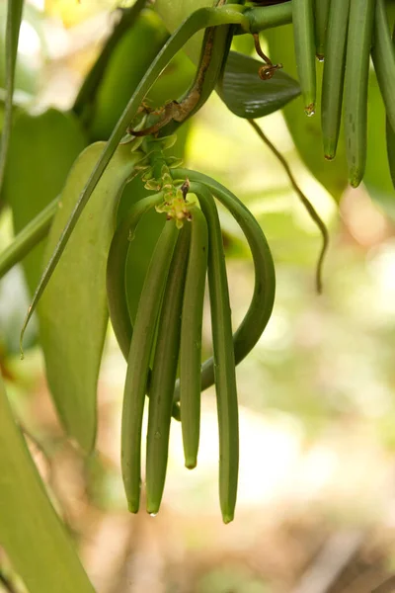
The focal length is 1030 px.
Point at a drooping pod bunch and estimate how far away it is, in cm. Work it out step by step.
Pixel: (181, 325)
Edge pixels: (154, 512), (166, 138)
Span in the image = √((166 - 154)² + (512 - 138)²) = 374 px
Physical span ≈ 17.5 cm
Distance from the camera = focal length · physical span / span in the image = 1030 · 17.5 / 374 = 48.2 cm
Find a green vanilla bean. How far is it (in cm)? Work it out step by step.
Pixel: (222, 358)
Edge pixels: (204, 186), (231, 518)
Span in the image = √((231 - 204)² + (518 - 186)²) = 333 px
Physical span ≈ 15.4 cm
Distance from the camera = focal length · physical span / span in the image = 1030 · 15.4 / 333 = 47.6 cm
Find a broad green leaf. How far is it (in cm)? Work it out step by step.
Pixel: (80, 294)
Edge pixels: (68, 433), (98, 142)
Span in the image = √((98 - 68)² + (433 - 142)²) = 293 px
Physical span ≈ 15.5 cm
Distance from the camera = focal length · physical span / span in the image = 1030 · 15.5 / 293 = 54.5 cm
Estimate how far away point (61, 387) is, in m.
0.601
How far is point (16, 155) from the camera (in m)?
0.705
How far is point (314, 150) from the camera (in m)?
0.699
